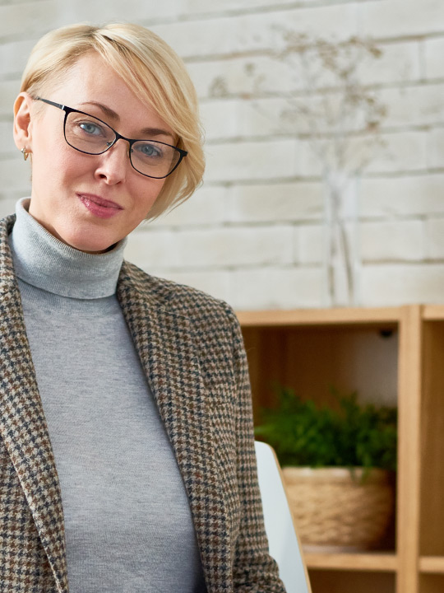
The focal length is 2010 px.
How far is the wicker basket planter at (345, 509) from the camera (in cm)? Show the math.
Endpoints: (290, 509), (393, 509)
Actual size ≈ 13.2 cm
Size in the image = 393 - 290 = 103 px
Distance = focal length * actual size / size in the image = 2010 * 13.2 / 103 = 257.6 cm
